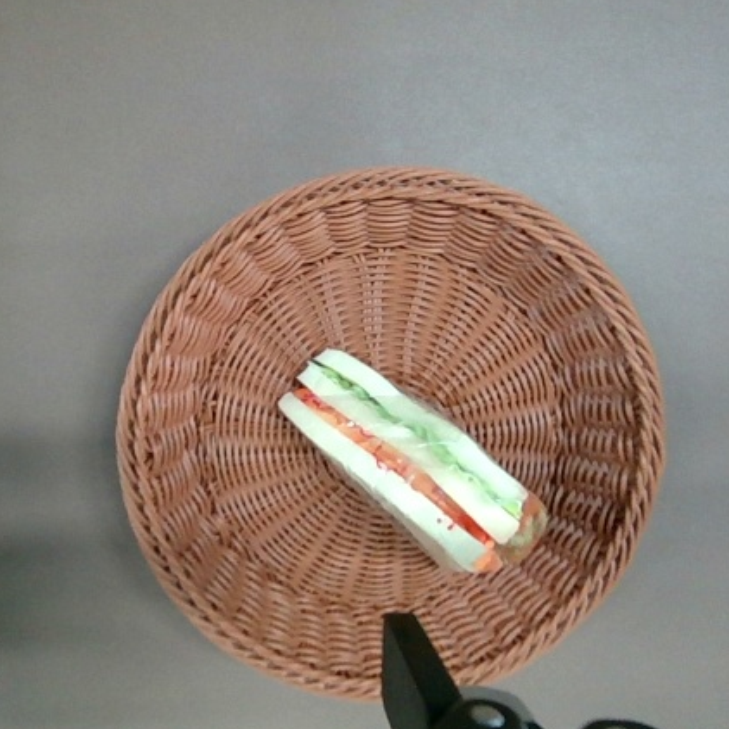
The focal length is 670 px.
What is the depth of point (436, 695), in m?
0.114
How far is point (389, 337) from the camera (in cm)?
39.0
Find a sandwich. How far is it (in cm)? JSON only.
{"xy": [475, 519], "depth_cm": 29.3}
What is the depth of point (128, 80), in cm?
38.0
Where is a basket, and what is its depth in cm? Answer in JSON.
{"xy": [436, 273], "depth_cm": 38.5}
